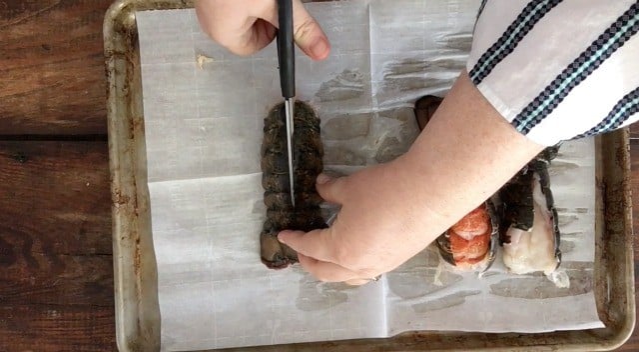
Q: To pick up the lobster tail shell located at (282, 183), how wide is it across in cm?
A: 4.5
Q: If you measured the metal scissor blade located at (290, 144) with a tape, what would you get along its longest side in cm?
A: 8.9
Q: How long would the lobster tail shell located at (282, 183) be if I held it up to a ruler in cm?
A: 14.4
